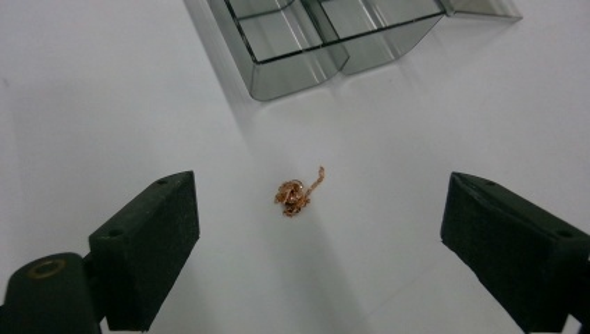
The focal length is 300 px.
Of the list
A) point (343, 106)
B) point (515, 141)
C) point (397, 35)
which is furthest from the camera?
point (515, 141)

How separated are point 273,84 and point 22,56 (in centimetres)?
13.5

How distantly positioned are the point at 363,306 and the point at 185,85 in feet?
0.521

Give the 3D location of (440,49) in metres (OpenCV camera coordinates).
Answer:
(0.109, -0.088, 0.225)

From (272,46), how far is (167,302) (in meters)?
0.156

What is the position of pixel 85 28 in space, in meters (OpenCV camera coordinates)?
(-0.120, -0.080, 0.173)

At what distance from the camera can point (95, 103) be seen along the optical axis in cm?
16.2

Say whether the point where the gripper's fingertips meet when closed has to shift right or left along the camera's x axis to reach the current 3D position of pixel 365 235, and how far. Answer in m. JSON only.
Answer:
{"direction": "right", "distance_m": 0.031}

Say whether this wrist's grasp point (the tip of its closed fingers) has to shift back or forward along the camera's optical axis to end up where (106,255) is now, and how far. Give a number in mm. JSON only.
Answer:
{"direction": "back", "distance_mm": 52}

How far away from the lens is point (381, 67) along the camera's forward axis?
0.208m

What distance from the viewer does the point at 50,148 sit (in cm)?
15.1

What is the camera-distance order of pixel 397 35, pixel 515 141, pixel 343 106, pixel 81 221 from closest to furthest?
pixel 81 221 < pixel 397 35 < pixel 343 106 < pixel 515 141

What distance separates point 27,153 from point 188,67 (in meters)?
0.092

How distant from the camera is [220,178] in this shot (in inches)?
6.47

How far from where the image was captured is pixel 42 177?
0.482 ft

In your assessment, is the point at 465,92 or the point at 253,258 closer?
the point at 253,258

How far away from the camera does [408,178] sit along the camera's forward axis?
188 mm

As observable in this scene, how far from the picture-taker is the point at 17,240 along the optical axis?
0.452ft

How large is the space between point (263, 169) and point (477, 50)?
194 millimetres

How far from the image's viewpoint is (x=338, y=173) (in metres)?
0.180

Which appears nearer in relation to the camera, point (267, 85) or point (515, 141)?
point (267, 85)

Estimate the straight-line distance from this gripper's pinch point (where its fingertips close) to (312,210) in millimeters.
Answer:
60

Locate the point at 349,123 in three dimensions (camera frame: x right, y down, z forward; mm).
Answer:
(35, -27, 191)

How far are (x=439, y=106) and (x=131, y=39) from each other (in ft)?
0.662

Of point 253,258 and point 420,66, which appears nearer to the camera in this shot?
point 253,258

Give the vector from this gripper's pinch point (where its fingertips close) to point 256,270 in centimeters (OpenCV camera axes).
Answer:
(-2.8, 4.7, 4.3)

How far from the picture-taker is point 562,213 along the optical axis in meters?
0.207
